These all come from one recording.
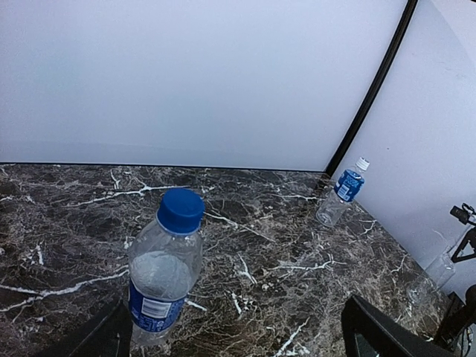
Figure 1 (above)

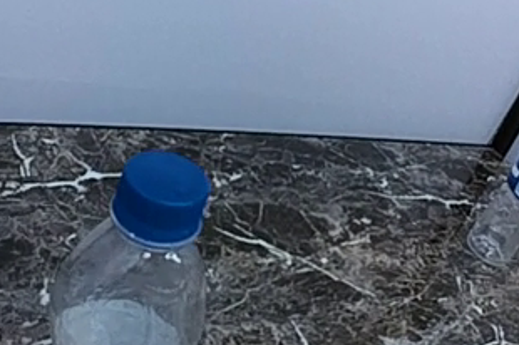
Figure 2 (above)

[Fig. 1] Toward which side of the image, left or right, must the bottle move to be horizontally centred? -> right
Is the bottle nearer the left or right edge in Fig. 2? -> left
